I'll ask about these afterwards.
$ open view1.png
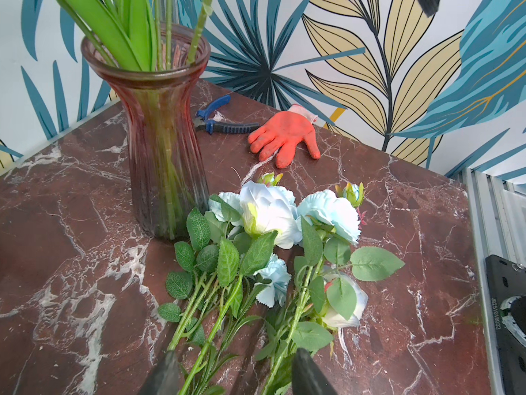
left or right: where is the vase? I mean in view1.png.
Left.
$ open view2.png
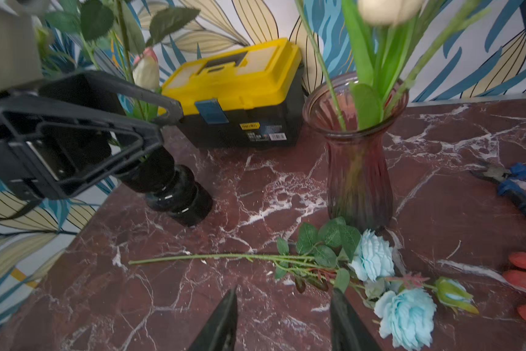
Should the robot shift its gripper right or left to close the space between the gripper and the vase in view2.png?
Right.
